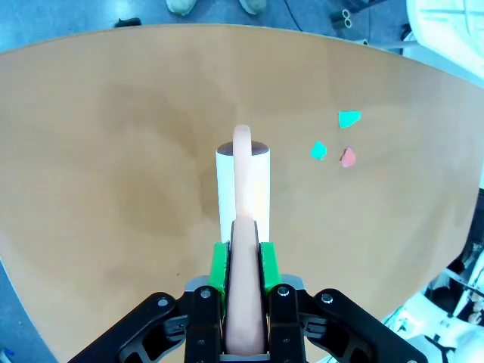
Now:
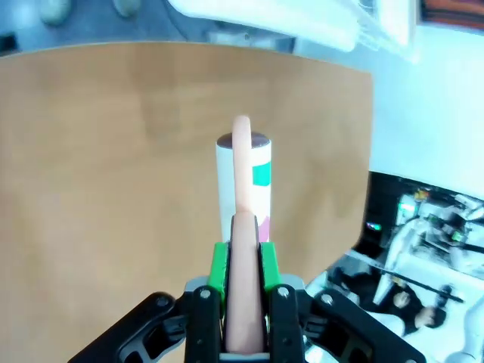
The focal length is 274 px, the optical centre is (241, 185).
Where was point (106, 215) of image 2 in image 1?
[313, 207]
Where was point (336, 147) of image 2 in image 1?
[463, 160]
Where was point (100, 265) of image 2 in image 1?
[295, 256]
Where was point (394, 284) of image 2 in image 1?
[469, 300]
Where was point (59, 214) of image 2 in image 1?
[274, 203]
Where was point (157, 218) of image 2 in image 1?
[349, 213]
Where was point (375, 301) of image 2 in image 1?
[452, 317]
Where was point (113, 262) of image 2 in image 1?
[306, 254]
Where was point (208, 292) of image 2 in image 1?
on the gripper
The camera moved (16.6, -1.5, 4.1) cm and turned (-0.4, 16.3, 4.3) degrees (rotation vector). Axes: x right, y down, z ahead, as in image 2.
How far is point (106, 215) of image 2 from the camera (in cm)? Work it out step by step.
Match in image 1: (313, 207)
Lens distortion: too large to triangulate
Depth ≈ 31.9 cm
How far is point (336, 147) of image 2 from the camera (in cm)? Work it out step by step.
Match in image 1: (463, 160)
Lens distortion: too large to triangulate
Depth ≈ 66.4 cm
